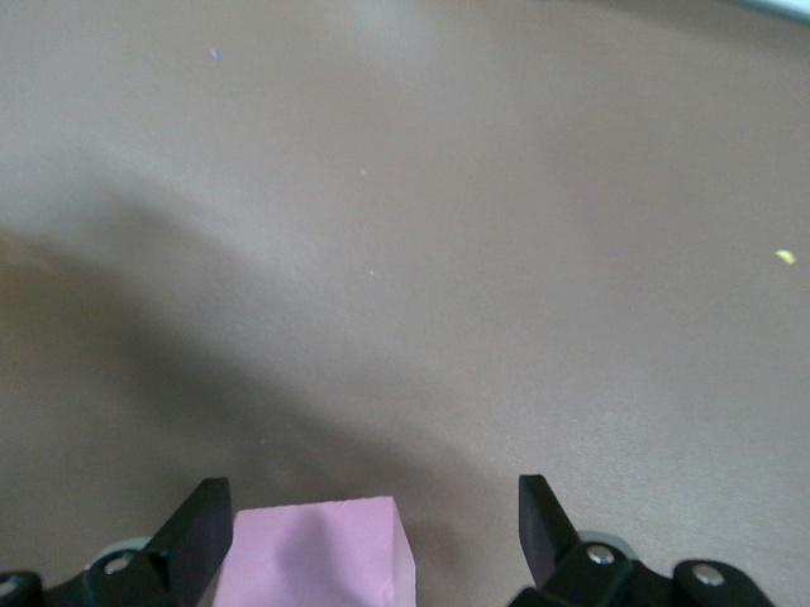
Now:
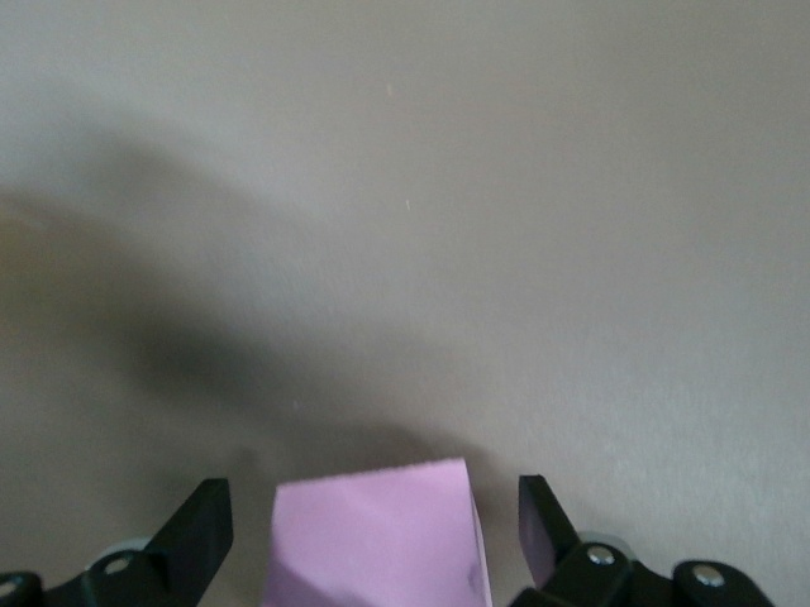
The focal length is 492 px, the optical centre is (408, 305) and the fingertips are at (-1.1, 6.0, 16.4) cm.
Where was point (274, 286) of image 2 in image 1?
[253, 335]
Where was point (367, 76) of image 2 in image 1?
[344, 160]
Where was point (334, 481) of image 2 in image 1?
[286, 509]
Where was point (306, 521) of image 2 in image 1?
[260, 542]
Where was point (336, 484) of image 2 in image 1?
[287, 511]
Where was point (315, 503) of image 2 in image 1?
[269, 527]
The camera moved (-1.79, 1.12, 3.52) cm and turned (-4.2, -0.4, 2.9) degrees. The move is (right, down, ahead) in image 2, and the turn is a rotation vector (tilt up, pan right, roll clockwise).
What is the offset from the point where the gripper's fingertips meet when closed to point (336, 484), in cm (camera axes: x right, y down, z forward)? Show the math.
Same point in image 1: (287, 511)
Lens distortion: small
With the camera's turn undone = (287, 511) rotated by (4.2, 0.4, -2.9) degrees = (303, 475)
Shift in x = 303 - 336 = -33 px
Pixels from centre = 303 - 408 = -105 px
Depth = (focal length * move right - pixels from centre * move ahead) / shift = (492 * (-1.79) - (-105) * 3.52) / (-33) = (-880.68 - (-369.6)) / (-33) = -511.08 / (-33) = 15.5 cm
Right of the camera = (x - centre x) * depth / focal length = (336 - 408) * 15.5 / 492 = -2.3 cm
Down from the camera = (y - centre y) * depth / focal length = (484 - 305) * 15.5 / 492 = 5.6 cm
Offset = (right, down, depth) - fingertips = (-2.3, 5.6, 15.5) - (-1.1, 6.0, 16.4) = (-1.2, -0.4, -0.9) cm
If I closed now, would that point be between the fingertips? yes
